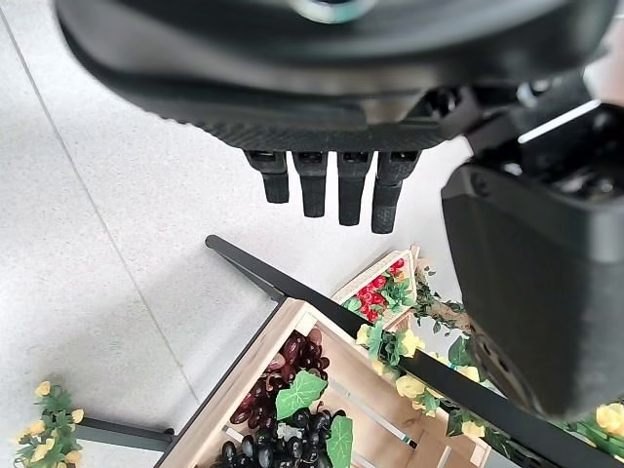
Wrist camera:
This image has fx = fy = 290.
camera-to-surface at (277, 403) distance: 36 centimeters
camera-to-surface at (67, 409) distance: 50 centimeters
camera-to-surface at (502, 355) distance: 8 centimeters
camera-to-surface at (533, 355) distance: 7 centimeters
